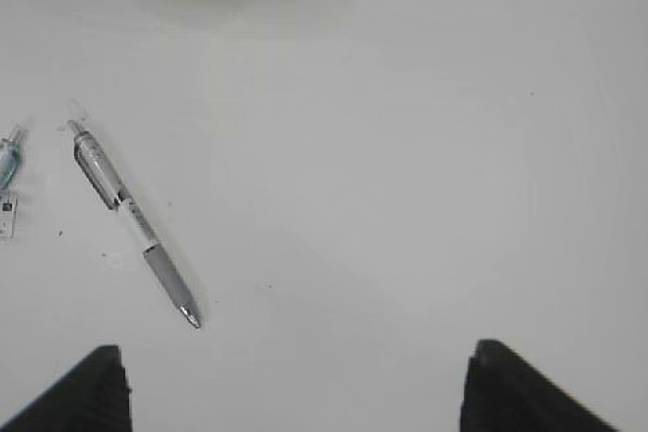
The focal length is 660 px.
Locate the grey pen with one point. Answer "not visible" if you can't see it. (135, 224)
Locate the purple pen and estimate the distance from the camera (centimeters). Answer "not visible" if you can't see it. not visible
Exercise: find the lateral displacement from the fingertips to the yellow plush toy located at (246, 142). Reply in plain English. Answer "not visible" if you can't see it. not visible
